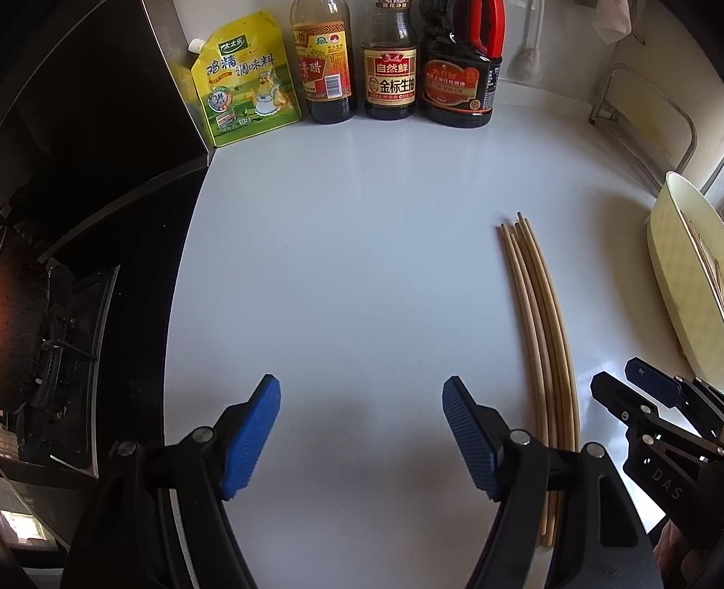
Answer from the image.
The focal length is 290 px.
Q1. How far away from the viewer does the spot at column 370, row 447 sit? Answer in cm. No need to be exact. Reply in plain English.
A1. The spot at column 370, row 447 has a depth from the camera of 15 centimeters.

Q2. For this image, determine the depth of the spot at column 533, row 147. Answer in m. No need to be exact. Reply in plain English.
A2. The spot at column 533, row 147 has a depth from the camera of 0.28 meters.

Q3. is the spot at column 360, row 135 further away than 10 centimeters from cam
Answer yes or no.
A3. yes

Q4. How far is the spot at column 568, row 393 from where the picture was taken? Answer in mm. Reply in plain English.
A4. From the lens, the spot at column 568, row 393 is about 138 millimeters away.

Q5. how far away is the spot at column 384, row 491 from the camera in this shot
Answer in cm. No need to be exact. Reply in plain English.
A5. The z-distance from the camera to the spot at column 384, row 491 is 13 centimeters.

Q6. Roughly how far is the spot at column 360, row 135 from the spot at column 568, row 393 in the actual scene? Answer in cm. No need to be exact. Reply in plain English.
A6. Straight-line distance, the spot at column 360, row 135 to the spot at column 568, row 393: 32 centimeters.

